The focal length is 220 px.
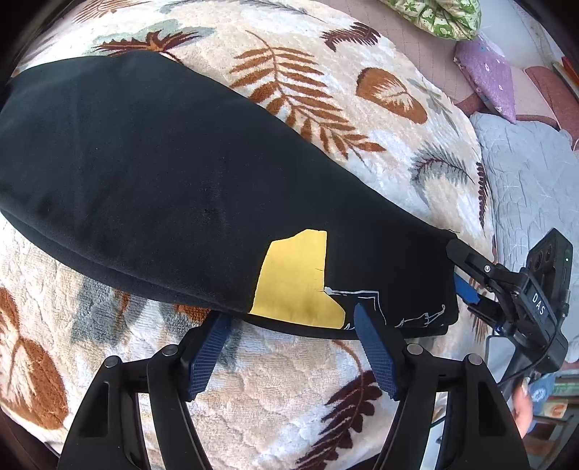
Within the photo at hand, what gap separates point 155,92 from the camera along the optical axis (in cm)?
9.9

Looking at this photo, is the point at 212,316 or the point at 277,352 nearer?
the point at 212,316

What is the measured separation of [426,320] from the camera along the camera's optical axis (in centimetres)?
16.4

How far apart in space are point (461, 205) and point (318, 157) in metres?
0.264

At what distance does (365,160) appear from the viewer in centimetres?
18.4

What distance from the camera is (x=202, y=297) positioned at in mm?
100

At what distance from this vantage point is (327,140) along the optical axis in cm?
16.6

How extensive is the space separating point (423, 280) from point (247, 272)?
14.9 centimetres

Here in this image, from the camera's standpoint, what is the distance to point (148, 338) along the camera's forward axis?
96mm

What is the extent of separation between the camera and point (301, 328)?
0.414 ft

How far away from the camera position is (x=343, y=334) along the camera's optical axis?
0.139 metres

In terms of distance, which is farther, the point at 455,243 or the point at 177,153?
the point at 455,243

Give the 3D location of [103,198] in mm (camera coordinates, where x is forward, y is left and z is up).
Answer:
(82, 98, 25)

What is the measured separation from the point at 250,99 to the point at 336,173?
9.1cm

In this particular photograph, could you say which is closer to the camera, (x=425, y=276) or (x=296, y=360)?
(x=296, y=360)

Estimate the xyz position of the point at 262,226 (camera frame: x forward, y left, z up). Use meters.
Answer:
(0.125, 0.017, 0.012)

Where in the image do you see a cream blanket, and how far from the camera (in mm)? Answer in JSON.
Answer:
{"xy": [296, 380], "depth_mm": 127}

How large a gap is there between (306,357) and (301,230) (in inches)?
3.27
